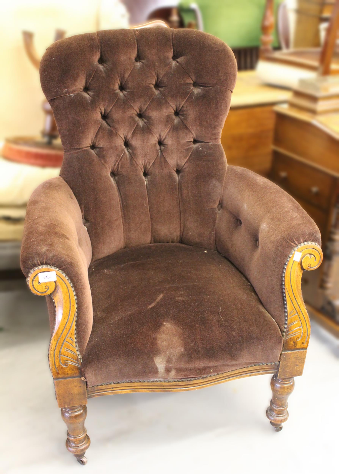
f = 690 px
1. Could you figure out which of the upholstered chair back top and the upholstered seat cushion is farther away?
upholstered chair back top
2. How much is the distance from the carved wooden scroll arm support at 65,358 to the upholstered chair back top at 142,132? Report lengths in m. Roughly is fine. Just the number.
0.7
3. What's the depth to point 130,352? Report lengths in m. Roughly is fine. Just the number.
1.7
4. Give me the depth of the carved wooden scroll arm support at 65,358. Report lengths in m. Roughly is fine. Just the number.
1.7
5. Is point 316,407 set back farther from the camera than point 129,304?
yes
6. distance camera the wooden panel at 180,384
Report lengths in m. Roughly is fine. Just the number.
1.8
